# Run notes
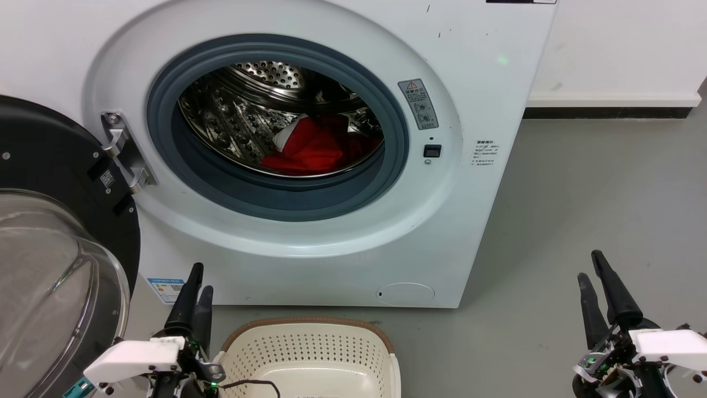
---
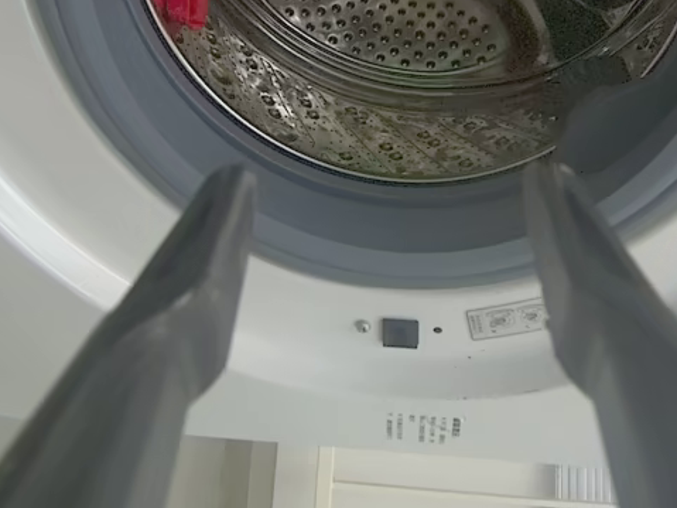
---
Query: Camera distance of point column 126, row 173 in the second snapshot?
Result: 383 mm
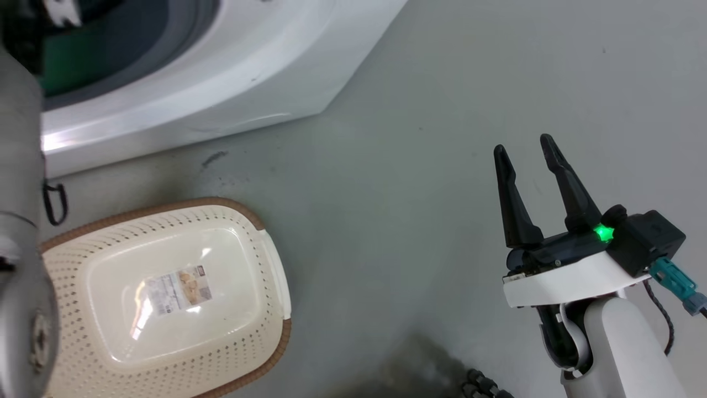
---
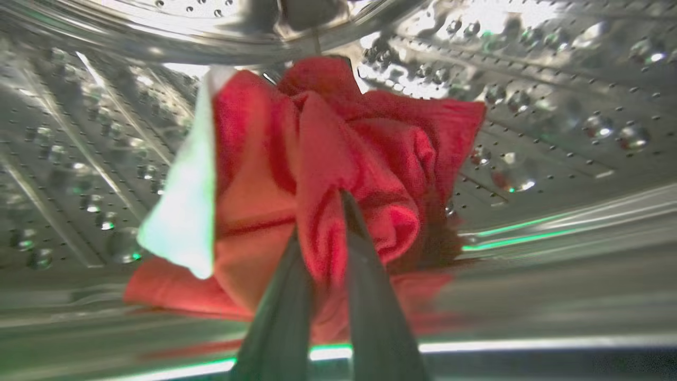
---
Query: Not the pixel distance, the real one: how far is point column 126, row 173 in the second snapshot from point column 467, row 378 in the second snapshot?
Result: 229 mm
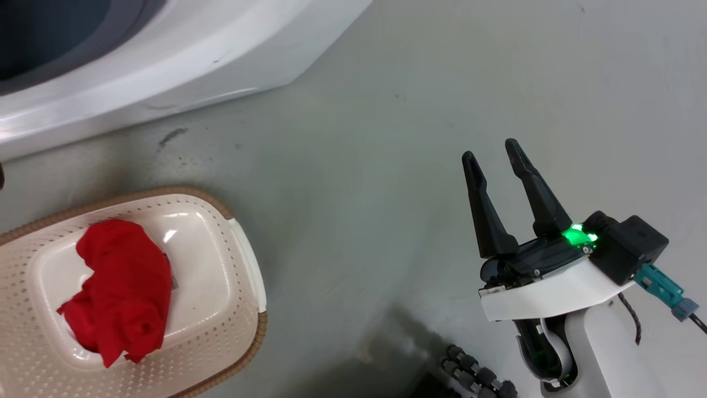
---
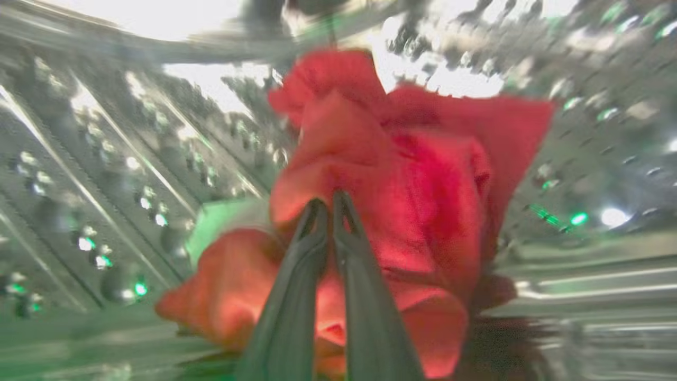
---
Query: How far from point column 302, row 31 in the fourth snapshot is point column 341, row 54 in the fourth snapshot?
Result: 51 mm
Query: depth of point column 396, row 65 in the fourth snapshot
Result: 269 mm
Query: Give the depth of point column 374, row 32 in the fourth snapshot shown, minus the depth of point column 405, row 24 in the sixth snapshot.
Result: 60 mm
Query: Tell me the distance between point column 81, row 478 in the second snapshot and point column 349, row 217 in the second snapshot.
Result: 337 mm
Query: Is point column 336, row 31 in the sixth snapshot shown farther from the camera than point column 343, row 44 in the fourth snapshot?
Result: no
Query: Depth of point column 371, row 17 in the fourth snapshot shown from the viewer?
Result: 277 mm
